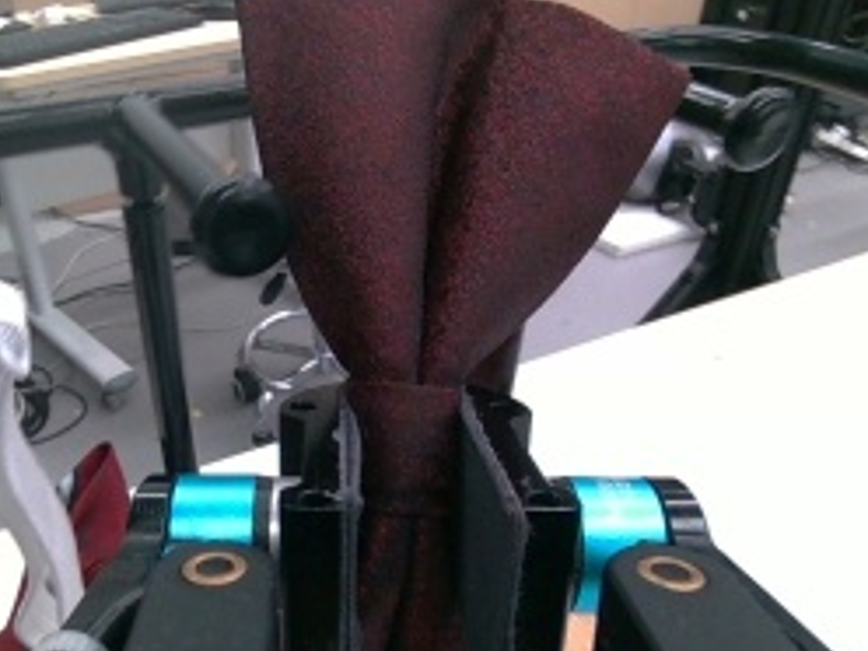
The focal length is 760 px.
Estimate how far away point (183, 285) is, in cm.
195.3
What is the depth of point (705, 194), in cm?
205.3
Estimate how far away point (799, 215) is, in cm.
227.5
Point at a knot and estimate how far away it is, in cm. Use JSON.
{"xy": [404, 411], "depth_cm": 8.8}
